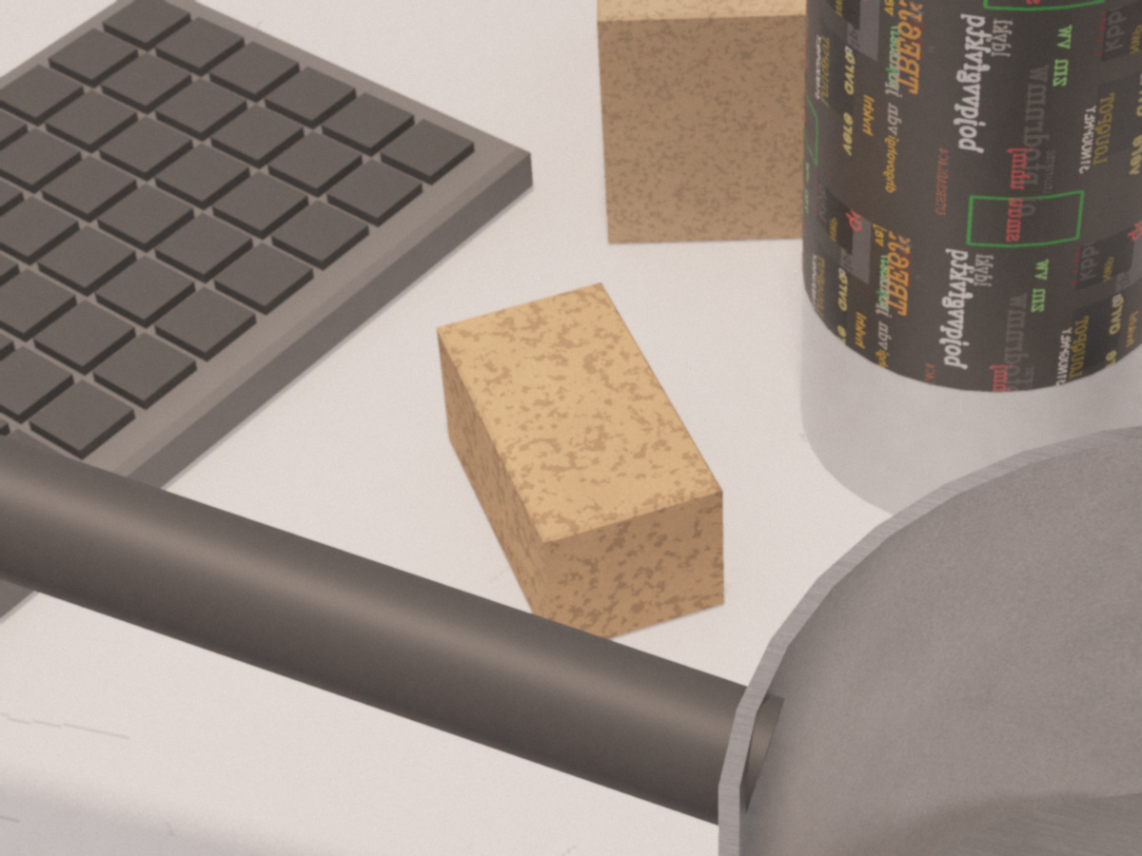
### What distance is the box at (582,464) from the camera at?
20.3 in

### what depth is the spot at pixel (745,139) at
23.5 in

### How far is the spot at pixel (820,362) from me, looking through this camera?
21.4 in

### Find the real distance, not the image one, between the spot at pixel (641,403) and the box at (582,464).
0.8 in

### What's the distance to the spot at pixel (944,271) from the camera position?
19.6 in

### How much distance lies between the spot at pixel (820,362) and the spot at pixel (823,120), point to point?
2.5 in

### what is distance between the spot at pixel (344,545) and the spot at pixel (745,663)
3.6 in

